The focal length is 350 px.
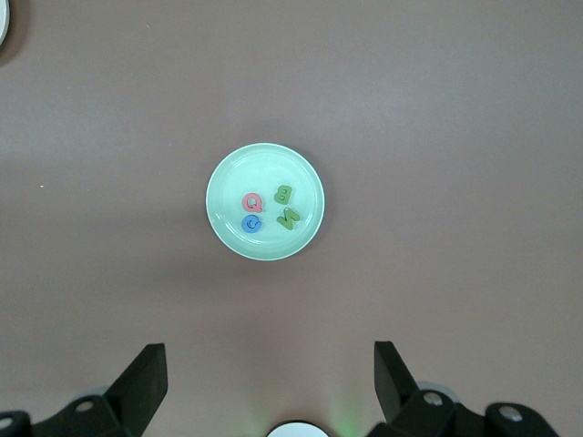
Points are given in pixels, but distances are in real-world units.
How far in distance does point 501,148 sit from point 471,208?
4.27 inches

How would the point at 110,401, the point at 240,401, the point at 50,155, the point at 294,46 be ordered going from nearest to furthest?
1. the point at 110,401
2. the point at 294,46
3. the point at 50,155
4. the point at 240,401

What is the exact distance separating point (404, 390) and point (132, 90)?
0.63 meters

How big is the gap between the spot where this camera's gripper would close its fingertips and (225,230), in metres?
0.46

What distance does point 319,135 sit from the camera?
0.59 meters

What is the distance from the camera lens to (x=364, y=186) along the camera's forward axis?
0.60 meters

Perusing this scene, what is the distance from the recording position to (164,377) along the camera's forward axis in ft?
0.48

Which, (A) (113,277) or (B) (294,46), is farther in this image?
(A) (113,277)

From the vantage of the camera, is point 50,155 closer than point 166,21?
No

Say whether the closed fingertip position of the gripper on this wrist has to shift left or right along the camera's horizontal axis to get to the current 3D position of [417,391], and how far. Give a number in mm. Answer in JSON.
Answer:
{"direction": "right", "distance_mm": 50}

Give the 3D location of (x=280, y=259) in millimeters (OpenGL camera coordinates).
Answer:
(-24, -72, -633)

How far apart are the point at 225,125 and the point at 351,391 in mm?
548

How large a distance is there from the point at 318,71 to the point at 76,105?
0.42m

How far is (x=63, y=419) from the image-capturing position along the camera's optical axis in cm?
9.8

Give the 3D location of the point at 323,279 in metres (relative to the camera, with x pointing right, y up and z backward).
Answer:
(0.054, -0.108, -0.636)

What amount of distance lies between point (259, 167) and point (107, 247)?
31.9 cm

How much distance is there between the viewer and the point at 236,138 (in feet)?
1.96

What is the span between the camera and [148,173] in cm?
61.4

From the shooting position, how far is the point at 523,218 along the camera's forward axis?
597 millimetres

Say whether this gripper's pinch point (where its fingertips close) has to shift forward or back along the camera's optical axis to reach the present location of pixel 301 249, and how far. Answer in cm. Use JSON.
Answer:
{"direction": "forward", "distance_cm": 46.4}

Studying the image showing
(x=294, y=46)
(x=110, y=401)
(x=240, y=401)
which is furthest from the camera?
(x=240, y=401)

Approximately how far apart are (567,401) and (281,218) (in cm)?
63.7

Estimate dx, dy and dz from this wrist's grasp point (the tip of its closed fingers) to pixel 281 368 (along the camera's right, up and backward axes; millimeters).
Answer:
(-12, -225, -511)

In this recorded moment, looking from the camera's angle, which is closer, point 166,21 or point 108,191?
point 166,21

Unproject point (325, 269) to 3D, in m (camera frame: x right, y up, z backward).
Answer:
(0.057, -0.088, -0.632)

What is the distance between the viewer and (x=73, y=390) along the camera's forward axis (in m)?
0.71

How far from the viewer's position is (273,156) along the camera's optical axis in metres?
0.59
